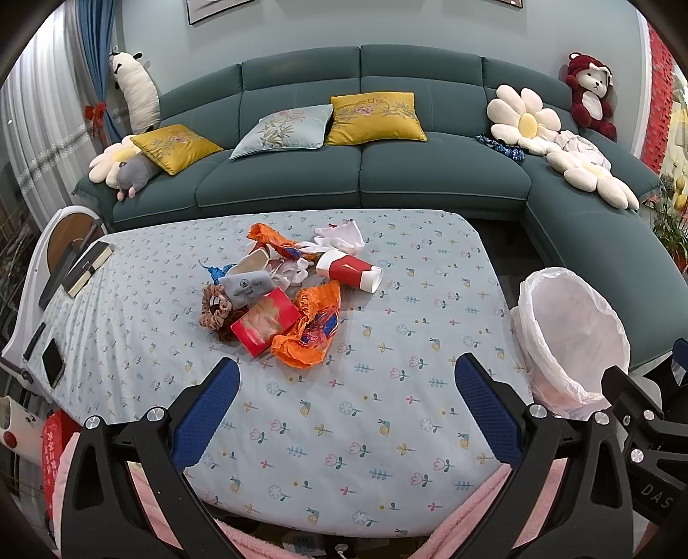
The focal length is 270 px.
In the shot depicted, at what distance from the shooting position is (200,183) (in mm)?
985

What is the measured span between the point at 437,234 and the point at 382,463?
16.46 inches

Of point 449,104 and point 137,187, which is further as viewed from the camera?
point 449,104

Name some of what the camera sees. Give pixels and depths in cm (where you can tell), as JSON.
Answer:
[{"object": "crumpled orange wrapper", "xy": [311, 331], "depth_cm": 35.8}, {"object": "phone", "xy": [54, 362]}, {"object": "floral tablecloth", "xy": [344, 430], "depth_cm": 26.7}, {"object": "red box", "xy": [265, 321], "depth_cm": 34.4}, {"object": "white bag", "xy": [572, 336]}, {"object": "teal sofa", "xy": [344, 172], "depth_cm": 90.3}]

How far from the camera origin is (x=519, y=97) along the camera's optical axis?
96.1 centimetres

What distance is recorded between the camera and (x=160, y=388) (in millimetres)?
303

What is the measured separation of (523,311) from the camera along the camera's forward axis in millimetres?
311

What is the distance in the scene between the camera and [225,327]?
352mm

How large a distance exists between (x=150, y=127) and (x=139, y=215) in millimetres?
934

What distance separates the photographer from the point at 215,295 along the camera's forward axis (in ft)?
1.167

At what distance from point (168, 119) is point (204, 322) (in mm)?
1794

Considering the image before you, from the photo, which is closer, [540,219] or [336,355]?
[336,355]

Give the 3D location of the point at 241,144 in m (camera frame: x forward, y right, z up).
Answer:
(1.002, -0.461, 0.597)

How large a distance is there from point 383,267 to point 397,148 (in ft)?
2.316

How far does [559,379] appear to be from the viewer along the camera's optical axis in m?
0.237

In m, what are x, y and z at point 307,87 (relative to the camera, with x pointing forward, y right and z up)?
(1.166, -0.205, 1.049)

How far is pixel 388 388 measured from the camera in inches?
11.80

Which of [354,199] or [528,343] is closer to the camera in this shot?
[528,343]
